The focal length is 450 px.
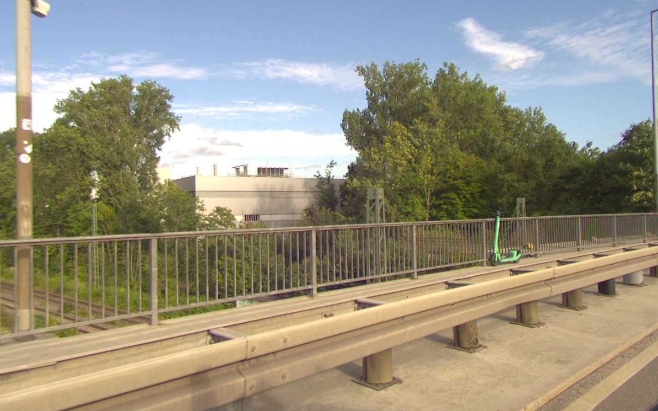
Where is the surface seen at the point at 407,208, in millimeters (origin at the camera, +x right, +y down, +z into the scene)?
(8130, 287, 49344)

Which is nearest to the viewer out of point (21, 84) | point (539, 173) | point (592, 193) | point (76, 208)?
point (21, 84)

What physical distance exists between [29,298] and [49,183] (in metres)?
30.1

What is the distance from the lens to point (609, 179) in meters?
44.2

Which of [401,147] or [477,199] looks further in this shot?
[477,199]

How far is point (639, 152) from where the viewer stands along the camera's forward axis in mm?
39600

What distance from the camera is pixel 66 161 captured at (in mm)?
71567

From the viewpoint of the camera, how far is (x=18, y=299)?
169 feet

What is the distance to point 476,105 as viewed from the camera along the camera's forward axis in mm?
73839

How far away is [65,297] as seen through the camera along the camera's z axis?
5282 cm

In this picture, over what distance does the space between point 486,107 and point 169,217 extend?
163 feet

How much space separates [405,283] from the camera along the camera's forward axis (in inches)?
1403

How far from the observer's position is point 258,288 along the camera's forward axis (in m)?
46.8

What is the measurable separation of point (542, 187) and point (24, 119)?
55.0m

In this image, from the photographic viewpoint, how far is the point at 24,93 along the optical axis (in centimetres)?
429

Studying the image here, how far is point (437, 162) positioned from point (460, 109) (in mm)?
27098

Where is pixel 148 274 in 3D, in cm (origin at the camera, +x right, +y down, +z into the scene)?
(-2259, 828, 5480)

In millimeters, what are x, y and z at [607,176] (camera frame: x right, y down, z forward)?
(25113, -2603, 44162)

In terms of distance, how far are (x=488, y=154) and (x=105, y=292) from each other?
2092 inches

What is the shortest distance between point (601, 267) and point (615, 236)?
33.2 feet

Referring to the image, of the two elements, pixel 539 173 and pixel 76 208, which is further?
pixel 76 208

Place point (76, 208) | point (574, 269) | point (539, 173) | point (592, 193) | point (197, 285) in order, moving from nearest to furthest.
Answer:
1. point (574, 269)
2. point (592, 193)
3. point (539, 173)
4. point (197, 285)
5. point (76, 208)

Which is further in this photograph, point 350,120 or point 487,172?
point 350,120
